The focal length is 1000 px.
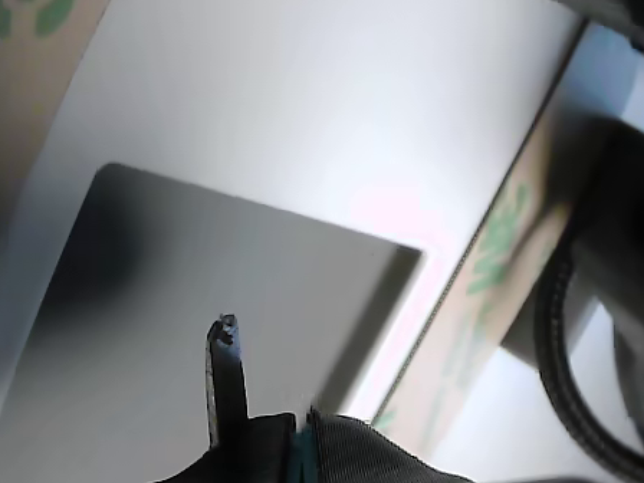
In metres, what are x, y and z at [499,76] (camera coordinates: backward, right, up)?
(-0.168, 0.030, 0.029)

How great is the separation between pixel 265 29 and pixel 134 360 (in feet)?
0.16

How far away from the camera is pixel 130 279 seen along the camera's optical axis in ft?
0.43

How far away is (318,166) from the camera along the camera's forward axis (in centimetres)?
14.6

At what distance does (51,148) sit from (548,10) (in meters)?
0.10

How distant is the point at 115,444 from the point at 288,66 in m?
0.06

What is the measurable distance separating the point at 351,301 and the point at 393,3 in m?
0.05

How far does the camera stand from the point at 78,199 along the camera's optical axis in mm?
117

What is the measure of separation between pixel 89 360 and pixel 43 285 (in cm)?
1.7

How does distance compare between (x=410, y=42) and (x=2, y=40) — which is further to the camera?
(x=410, y=42)

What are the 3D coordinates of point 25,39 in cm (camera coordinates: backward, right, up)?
(-9.9, -3.2, 2.2)

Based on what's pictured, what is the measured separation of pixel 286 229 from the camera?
0.15 meters

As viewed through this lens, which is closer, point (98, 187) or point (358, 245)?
point (98, 187)

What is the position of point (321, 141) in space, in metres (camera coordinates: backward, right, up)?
(-0.144, 0.000, 0.014)

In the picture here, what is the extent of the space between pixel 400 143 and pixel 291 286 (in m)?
0.03

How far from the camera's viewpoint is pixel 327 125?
0.469 ft

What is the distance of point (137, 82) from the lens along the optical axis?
114 mm

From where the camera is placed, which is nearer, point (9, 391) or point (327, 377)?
point (9, 391)

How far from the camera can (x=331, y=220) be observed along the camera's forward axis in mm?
155

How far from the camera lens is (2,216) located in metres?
0.11

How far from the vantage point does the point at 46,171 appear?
0.11 meters
